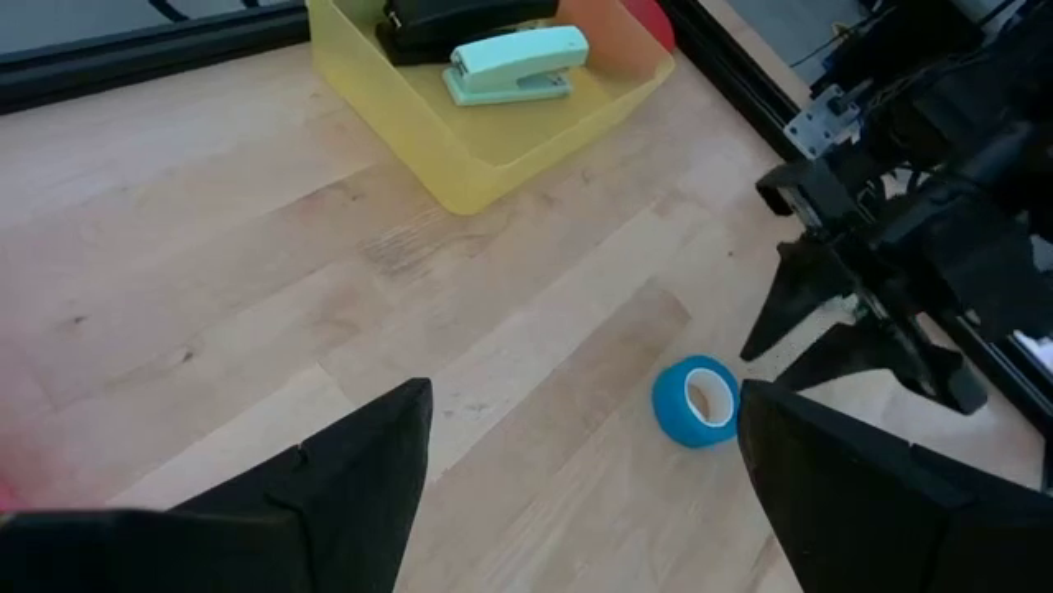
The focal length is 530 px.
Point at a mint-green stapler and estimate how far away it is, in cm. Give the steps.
Pixel: (510, 66)
Endpoints: (443, 73), (585, 59)
Apparent size = sqrt((585 - 443)**2 + (73 - 59)**2) = 143 px
Physical size ~ 12.3 cm
Depth = focal length * physical size / apparent size = 530 * 12.3 / 143 = 45.6 cm
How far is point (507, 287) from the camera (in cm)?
37.2
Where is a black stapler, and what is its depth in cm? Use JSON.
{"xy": [430, 25], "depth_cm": 40.1}
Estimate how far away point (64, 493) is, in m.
0.226
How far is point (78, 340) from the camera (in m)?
0.251
